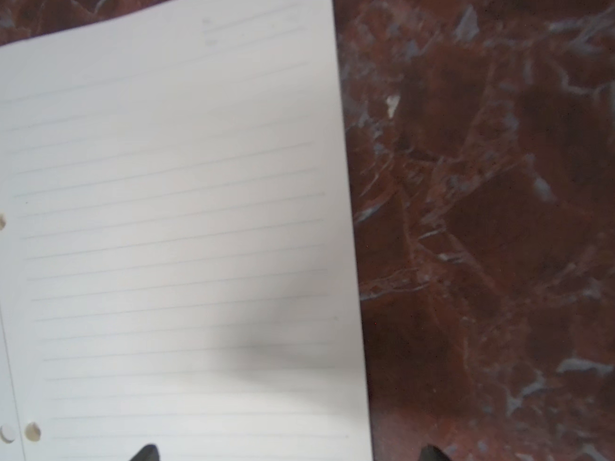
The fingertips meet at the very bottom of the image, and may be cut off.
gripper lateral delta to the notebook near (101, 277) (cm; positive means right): -8
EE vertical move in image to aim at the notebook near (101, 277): up
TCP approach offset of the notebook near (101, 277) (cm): 5
